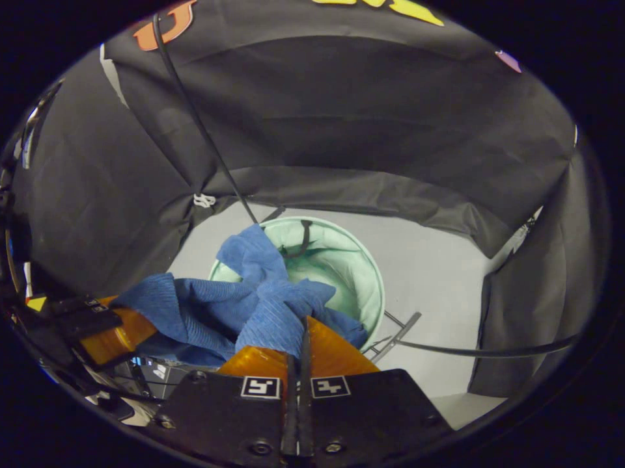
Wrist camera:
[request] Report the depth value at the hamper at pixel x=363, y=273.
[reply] Close to 42.2 cm.
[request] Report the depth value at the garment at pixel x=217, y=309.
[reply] Close to 19.5 cm.
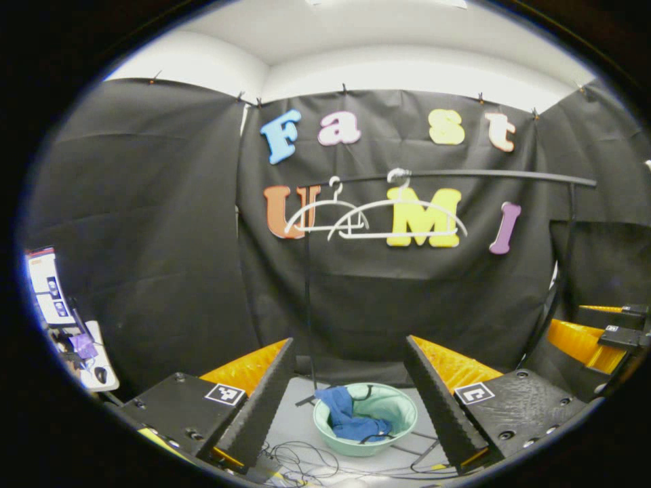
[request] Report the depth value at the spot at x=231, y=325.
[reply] Close to 99.9 cm.
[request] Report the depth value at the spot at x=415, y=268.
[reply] Close to 88.8 cm.
